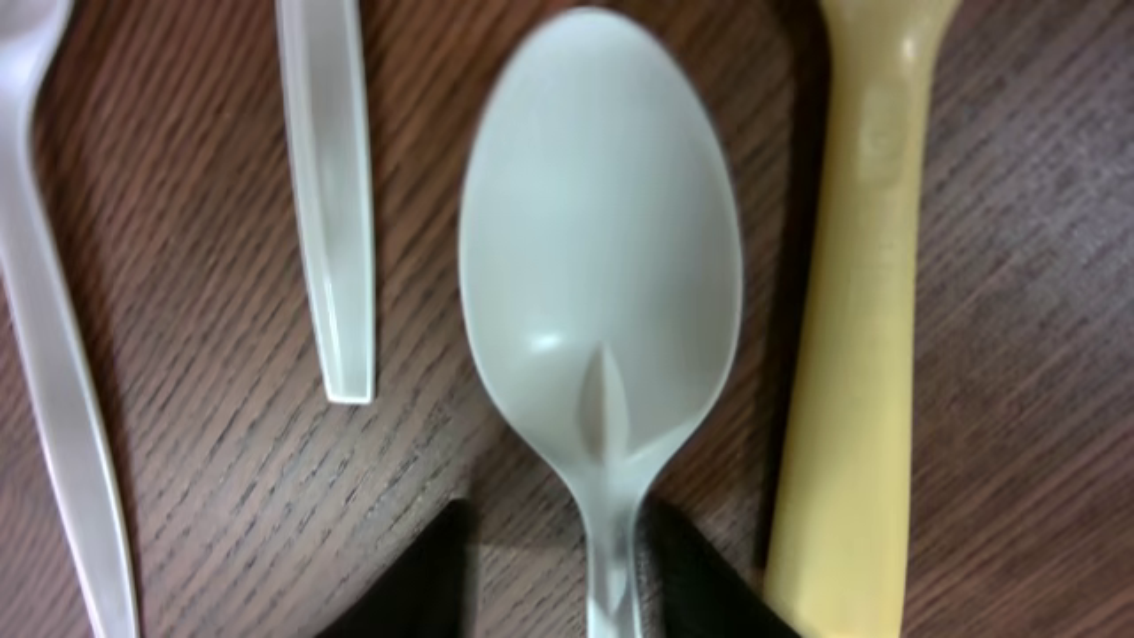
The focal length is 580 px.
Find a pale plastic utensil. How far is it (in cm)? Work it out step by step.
Position in the image: (605, 273)
Endpoints: (466, 323), (737, 323)
Apparent size = 737 - 466 = 271 px
Real size ~ 4.1 cm
Depth = focal length * real size / apparent size = 580 * 4.1 / 271 = 8.8 cm
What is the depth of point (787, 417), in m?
0.09
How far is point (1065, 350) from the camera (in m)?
0.09
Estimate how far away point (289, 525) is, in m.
0.10
